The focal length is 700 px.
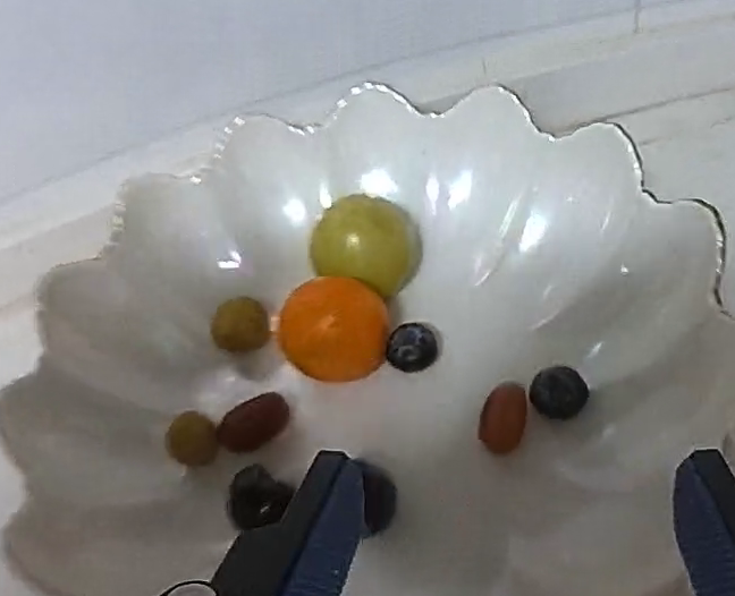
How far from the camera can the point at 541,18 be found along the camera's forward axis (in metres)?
0.350

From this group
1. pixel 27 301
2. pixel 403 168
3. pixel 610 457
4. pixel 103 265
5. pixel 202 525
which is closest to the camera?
pixel 610 457

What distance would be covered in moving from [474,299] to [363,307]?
0.179 feet

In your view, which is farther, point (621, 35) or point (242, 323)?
point (621, 35)

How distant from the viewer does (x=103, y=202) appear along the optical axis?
0.369 m

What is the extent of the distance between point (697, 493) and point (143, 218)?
27.9 cm

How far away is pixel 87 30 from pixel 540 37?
9.46 inches

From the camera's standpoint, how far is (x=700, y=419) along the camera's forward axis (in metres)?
0.201

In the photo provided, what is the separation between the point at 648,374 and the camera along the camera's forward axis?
0.239m

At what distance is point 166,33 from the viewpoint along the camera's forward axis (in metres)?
0.319

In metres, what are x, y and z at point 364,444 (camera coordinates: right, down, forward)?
(-0.002, 0.058, 0.277)

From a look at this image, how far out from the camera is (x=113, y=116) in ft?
1.129

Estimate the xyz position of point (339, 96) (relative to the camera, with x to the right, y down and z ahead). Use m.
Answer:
(-0.017, -0.106, 0.364)

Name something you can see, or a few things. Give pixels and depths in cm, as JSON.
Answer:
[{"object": "bowl", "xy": [621, 291], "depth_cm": 26.1}]

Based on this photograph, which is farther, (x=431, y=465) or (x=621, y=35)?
(x=621, y=35)

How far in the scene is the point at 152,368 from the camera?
12.02 inches

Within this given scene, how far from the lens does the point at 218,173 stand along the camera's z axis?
331mm

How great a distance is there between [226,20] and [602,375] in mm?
240
